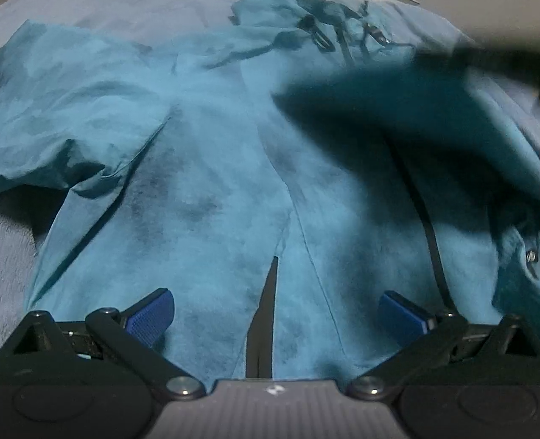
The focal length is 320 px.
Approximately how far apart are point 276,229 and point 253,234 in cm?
2.1

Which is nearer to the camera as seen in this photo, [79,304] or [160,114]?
[79,304]

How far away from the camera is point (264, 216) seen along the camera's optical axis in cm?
26.5

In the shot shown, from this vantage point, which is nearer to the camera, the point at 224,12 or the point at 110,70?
the point at 110,70

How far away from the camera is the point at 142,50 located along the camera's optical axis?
14.99 inches

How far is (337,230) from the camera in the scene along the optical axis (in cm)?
27.6

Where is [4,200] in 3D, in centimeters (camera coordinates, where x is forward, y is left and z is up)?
(17.9, 20.4, 1.4)

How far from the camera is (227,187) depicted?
271mm

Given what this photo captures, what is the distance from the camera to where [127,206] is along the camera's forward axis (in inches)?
8.94

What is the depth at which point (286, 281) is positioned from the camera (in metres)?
0.24

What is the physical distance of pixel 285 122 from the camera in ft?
1.14

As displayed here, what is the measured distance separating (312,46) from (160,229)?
377mm

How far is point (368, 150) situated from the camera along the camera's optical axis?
35.6 centimetres

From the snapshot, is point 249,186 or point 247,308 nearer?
point 247,308

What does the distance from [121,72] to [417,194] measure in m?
0.34

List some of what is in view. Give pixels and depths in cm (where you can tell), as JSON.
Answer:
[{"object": "sleeve", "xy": [416, 112]}, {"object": "large teal zip jacket", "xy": [225, 172], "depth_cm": 28.0}]

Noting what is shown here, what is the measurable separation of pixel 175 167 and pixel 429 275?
0.26 meters

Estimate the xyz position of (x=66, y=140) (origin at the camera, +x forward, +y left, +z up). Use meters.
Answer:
(0.178, 0.138, 0.053)
